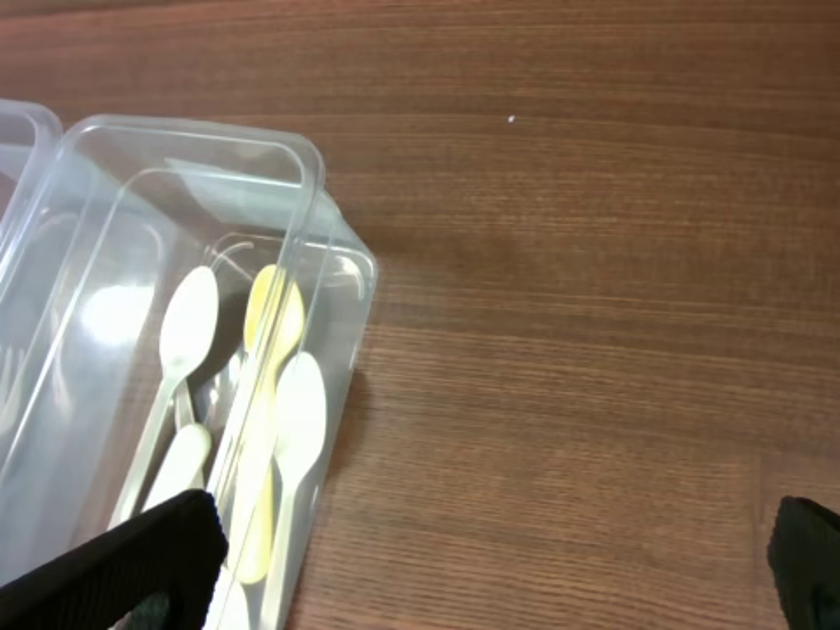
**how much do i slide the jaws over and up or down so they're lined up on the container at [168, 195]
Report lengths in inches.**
Left 7 in; up 0 in

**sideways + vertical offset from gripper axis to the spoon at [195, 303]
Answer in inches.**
Left 6 in; down 2 in

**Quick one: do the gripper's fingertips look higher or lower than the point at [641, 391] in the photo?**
Lower

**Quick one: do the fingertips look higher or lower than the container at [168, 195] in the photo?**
Lower

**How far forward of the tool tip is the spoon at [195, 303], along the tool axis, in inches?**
Approximately 8 in

